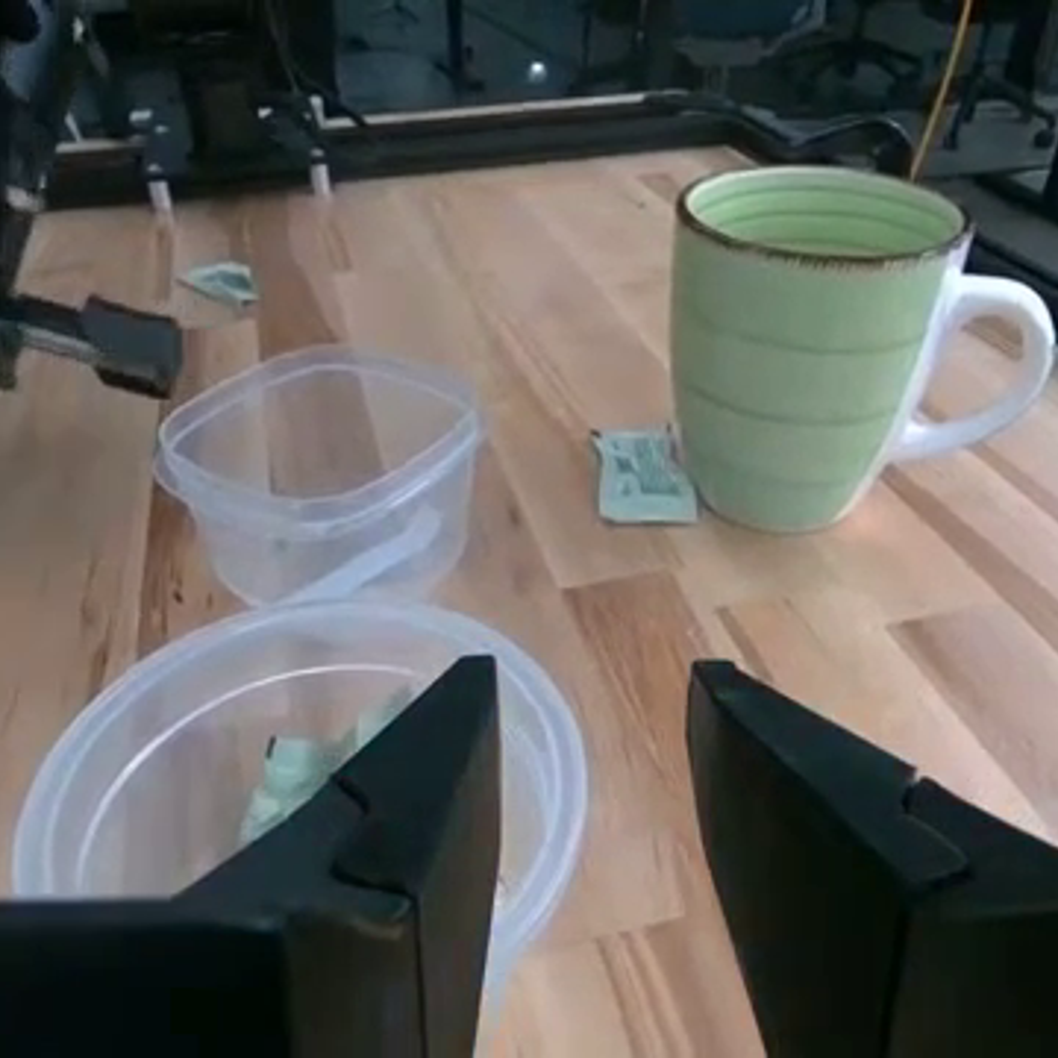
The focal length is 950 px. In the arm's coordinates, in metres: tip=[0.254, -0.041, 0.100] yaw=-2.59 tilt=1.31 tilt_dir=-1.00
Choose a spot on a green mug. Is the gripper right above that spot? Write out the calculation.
Green mug: pixel (824, 292)
Spot straight below the gripper: below the image
Offset right in the image ≈ 0.072 m
Offset up in the image ≈ 0.174 m
Image right, in the arm's axes = (cos(yaw), sin(yaw)) = (cos(-2.59), sin(-2.59)) = (-0.852, -0.524)
Image up, in the arm's axes = (-sin(yaw), cos(yaw)) = (0.524, -0.852)
Move = offset right · image right + offset up · image up = 0.072 · (-0.852, -0.524) + 0.174 · (0.524, -0.852) = (0.030, -0.186) m
Goal = tip + move = (0.254, -0.041) + (0.030, -0.186) = (0.284, -0.227) m
Distance to move = √(0.030² + (-0.186)²) = 0.188 m
Lined up (within 0.02 m)? 0.188 ≥ 0.02, so no
